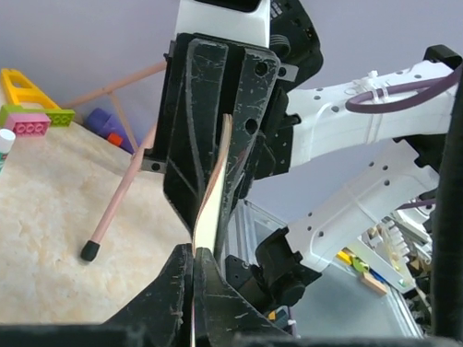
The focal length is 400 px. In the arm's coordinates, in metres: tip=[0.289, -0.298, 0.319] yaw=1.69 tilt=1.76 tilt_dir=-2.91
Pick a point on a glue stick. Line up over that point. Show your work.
Glue stick: at (5, 139)
Going straight down, the gripper lands: below the image
Gap right in the image: about -0.132 m
Gap up in the image: about 0.322 m
Image right, in the arm's axes = (cos(yaw), sin(yaw)) = (cos(1.69), sin(1.69)) = (-0.119, 0.993)
Image up, in the arm's axes = (-sin(yaw), cos(yaw)) = (-0.993, -0.119)
Move = gap right * image right + gap up * image up = -0.132 * (-0.119, 0.993) + 0.322 * (-0.993, -0.119) = (-0.304, -0.169) m
New position = tip + move = (0.289, -0.298) + (-0.304, -0.169) = (-0.015, -0.467) m
Length of the move = sqrt((-0.304)^2 + (-0.169)^2) = 0.348 m
Lined up already (within 0.02 m)? 0.348 >= 0.02, so no
